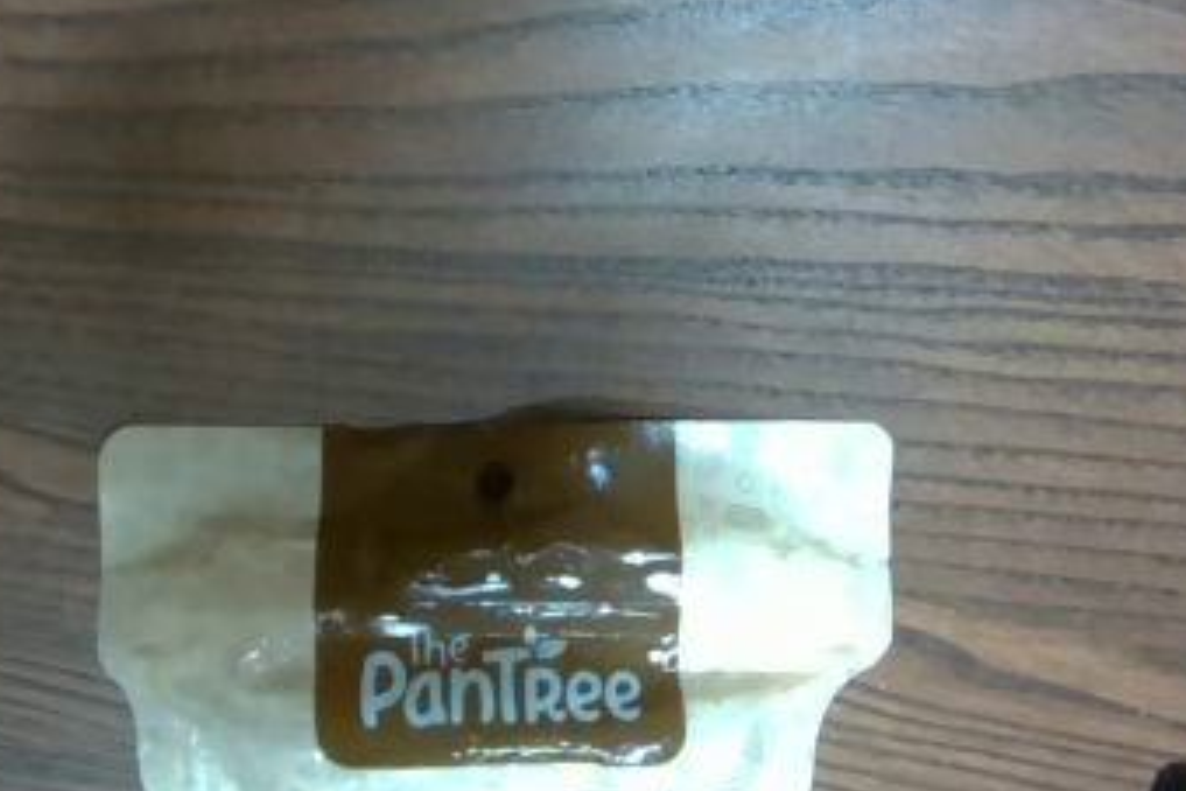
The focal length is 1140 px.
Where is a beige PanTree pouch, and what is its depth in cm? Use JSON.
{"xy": [488, 638], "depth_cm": 21.5}
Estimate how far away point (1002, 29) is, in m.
0.204
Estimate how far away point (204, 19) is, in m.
0.203
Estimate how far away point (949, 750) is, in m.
0.249
